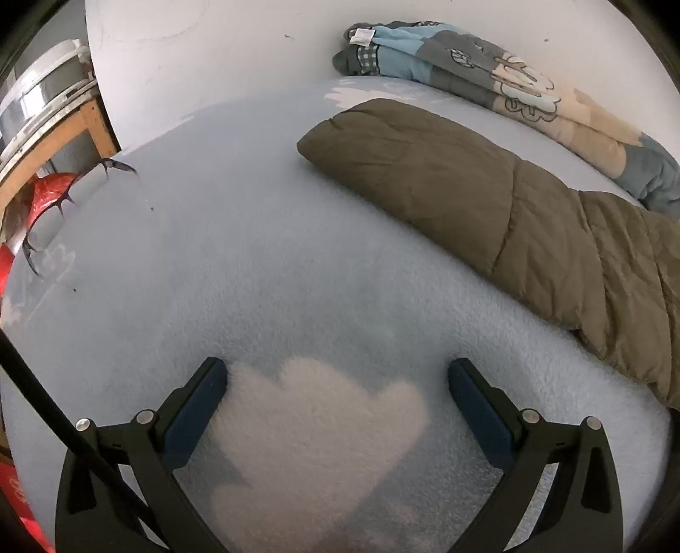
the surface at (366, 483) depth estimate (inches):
2.9
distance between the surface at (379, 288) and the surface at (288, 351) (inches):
2.0
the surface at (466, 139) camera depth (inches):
6.3
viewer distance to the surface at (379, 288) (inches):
4.9
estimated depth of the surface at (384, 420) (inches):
3.5
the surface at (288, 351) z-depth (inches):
4.4
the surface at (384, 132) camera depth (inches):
6.4
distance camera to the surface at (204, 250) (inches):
6.2
